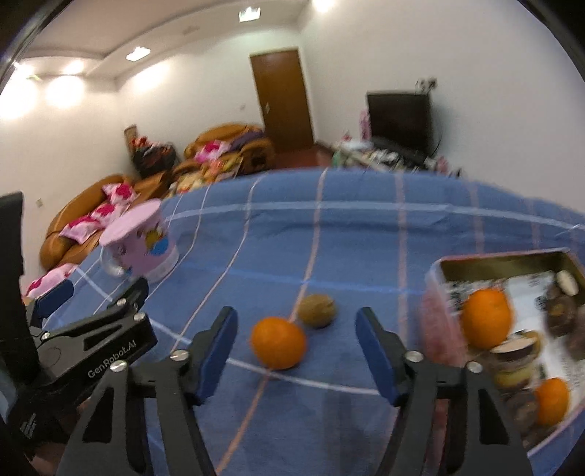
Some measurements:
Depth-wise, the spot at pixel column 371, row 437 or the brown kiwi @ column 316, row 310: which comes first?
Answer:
the spot at pixel column 371, row 437
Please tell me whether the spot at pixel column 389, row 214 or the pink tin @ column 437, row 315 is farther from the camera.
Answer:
the spot at pixel column 389, row 214
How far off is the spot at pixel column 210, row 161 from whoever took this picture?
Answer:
around 278.6 centimetres
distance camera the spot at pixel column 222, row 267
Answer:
around 24.4 centimetres
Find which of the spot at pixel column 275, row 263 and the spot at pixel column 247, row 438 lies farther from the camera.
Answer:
the spot at pixel column 275, row 263
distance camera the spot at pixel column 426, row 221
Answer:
around 19.5 centimetres
